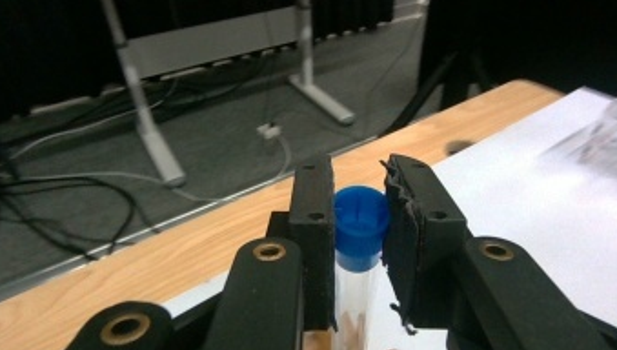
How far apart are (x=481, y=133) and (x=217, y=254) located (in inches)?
14.89

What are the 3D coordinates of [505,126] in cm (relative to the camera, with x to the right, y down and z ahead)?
(27.4, -6.7, 54.0)

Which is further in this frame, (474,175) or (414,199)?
(474,175)

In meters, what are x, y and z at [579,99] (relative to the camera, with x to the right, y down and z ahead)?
(0.393, -0.109, 0.555)

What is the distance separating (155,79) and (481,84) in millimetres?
1530

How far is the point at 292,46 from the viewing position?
2403 millimetres

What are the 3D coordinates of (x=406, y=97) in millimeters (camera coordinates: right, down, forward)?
(471, -369, 1875)

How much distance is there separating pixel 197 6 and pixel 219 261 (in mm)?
1761

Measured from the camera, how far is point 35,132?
1.719 m

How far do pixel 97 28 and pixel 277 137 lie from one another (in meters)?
0.984

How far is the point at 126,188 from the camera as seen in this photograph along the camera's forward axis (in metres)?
1.420

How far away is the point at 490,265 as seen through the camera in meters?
0.065

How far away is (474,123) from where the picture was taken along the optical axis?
0.551 meters

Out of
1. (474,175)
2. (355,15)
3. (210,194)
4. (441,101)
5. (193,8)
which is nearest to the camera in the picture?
(474,175)

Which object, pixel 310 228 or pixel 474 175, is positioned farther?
pixel 474 175

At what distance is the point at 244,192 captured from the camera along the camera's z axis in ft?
4.545

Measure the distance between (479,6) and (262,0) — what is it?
1122 millimetres

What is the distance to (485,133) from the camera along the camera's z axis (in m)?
0.529

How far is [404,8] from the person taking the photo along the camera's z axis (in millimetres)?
2694

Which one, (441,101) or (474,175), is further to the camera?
(441,101)

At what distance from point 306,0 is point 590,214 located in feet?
5.018

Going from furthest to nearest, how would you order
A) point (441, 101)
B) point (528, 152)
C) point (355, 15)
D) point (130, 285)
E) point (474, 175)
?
1. point (355, 15)
2. point (441, 101)
3. point (528, 152)
4. point (474, 175)
5. point (130, 285)

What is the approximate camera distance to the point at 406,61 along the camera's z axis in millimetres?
2213
